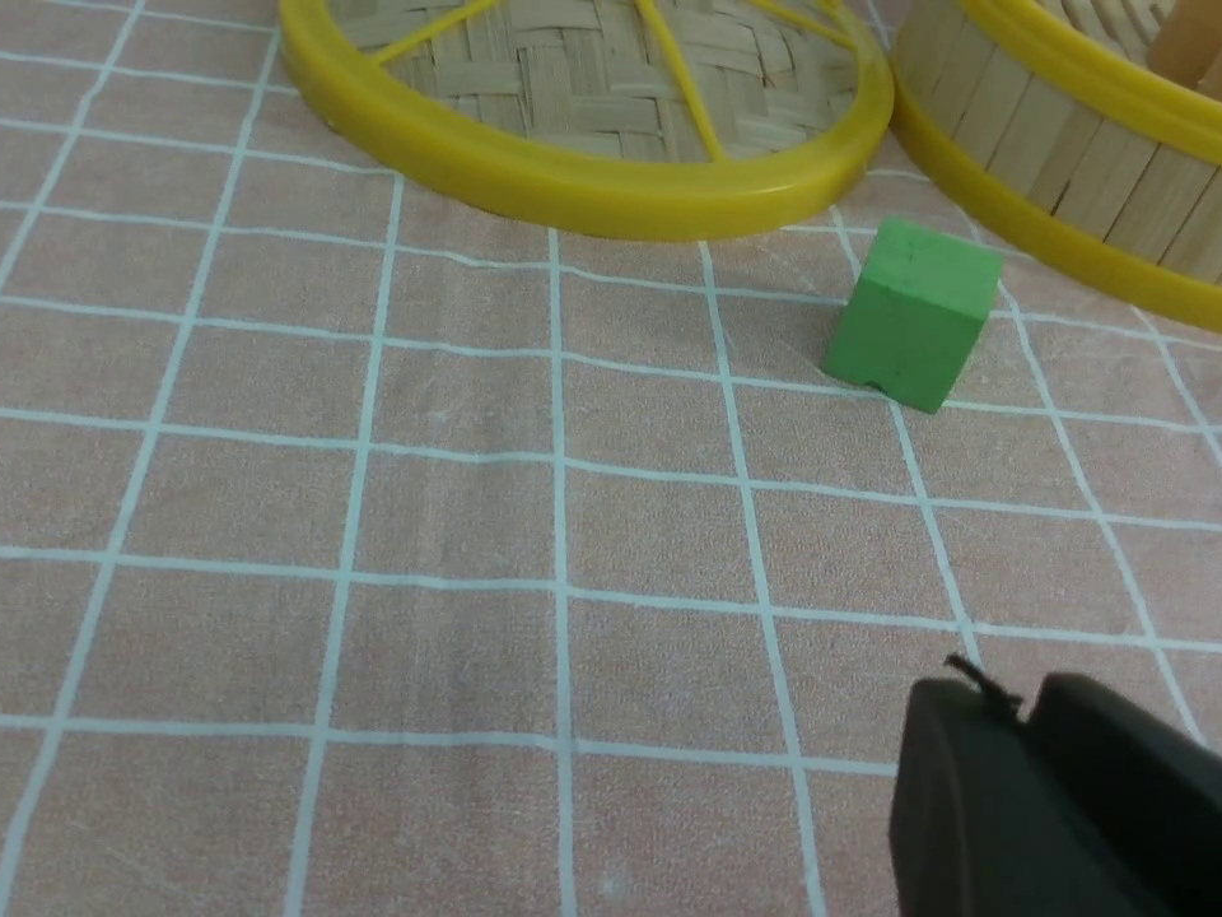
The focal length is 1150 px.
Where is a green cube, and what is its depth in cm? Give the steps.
Pixel: (914, 311)
Endpoints: (880, 390), (950, 236)
Size in the image = sqrt((950 - 880)**2 + (390 - 236)**2) = 169 px
Real size ~ 4.9 cm
Depth = focal length * real size / size in the image = 1150 * 4.9 / 169 = 33.3 cm
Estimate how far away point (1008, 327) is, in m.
0.384
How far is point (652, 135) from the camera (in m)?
0.408
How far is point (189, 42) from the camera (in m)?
0.429
